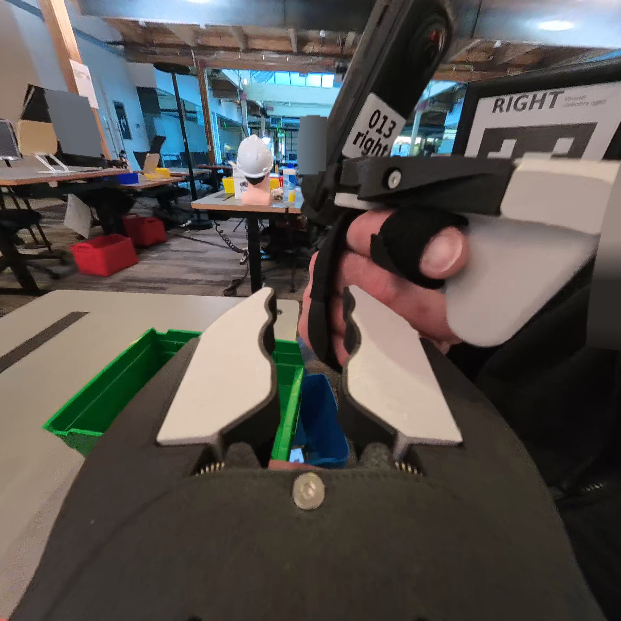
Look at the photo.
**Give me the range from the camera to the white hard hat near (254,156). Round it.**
60 in

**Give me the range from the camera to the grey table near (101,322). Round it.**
26 in

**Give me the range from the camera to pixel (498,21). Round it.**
122 in

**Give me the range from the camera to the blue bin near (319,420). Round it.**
42 in

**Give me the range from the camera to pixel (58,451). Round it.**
15 in

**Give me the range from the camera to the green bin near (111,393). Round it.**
16 in

